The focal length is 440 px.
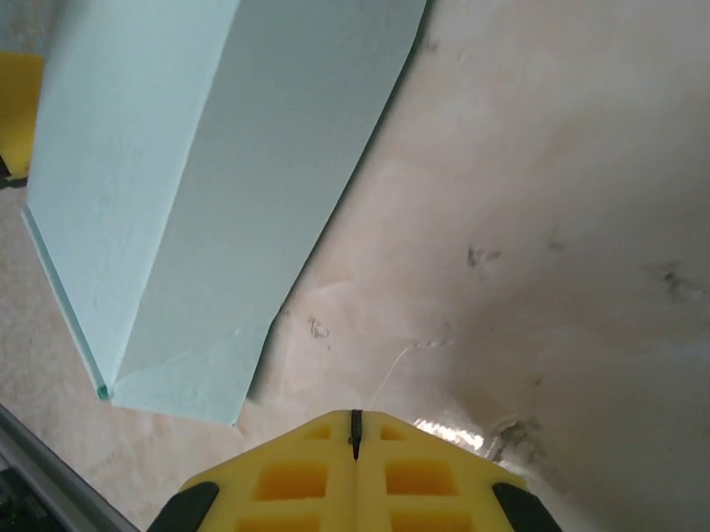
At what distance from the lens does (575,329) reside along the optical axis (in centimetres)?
8.4

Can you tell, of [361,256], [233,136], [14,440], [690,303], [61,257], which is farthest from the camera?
[14,440]

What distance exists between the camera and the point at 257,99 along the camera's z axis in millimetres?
94

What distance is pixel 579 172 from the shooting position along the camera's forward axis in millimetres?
83

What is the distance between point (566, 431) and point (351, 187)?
7.7 centimetres

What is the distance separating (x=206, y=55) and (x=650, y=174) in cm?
8.7

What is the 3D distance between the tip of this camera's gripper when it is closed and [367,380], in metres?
0.027

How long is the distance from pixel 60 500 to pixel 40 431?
0.063 m

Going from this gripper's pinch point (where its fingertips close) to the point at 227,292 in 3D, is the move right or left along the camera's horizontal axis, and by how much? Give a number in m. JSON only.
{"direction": "left", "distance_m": 0.037}

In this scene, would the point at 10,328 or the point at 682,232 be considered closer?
the point at 682,232

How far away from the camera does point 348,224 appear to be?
0.120 m

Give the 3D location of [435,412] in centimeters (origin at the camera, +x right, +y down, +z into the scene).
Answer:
(1.9, 3.5, 10.6)

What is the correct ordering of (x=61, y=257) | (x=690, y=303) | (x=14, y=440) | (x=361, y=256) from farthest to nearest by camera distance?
(x=14, y=440), (x=61, y=257), (x=361, y=256), (x=690, y=303)

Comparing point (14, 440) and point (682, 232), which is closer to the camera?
point (682, 232)

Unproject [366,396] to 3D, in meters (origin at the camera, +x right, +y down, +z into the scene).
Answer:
(0.003, 0.034, 0.120)

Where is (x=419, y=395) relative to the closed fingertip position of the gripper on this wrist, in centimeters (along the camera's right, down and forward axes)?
(1.5, -0.4, 1.5)

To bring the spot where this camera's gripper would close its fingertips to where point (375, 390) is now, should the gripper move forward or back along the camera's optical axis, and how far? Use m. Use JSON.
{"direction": "forward", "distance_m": 0.024}

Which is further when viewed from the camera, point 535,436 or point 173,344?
point 173,344

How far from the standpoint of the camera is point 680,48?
7.2 centimetres

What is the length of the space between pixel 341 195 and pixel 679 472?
3.68 inches

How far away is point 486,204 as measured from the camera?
9.5 cm

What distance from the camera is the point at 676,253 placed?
74 millimetres

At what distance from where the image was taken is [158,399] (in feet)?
0.451

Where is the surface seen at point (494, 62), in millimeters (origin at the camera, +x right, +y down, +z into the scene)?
(29, -44, 92)

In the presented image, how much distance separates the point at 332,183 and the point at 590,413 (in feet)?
0.260

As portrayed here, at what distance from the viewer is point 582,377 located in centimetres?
8.4

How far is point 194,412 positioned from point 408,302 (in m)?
0.085
